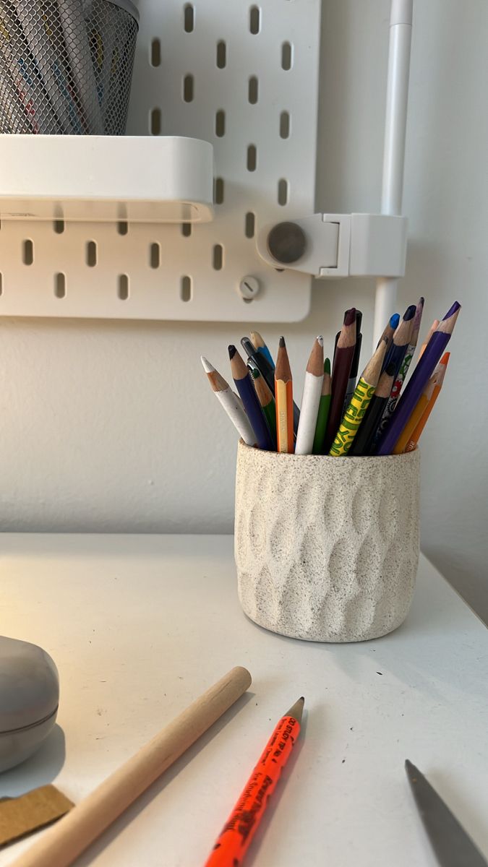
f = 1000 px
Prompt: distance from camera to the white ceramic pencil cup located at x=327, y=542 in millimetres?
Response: 481 mm

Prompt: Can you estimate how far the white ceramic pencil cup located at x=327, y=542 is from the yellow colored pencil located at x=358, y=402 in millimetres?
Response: 70 mm

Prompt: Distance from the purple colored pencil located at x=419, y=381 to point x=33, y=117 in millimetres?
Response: 245 mm

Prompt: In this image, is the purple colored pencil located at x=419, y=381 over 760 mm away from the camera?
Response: no

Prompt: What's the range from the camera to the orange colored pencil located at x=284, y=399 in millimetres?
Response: 485 mm

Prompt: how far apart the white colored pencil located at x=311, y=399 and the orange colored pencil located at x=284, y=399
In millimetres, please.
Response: 17 mm

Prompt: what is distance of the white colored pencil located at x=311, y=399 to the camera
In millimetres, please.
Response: 473 mm

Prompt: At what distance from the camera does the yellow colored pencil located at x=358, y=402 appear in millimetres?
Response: 467 mm

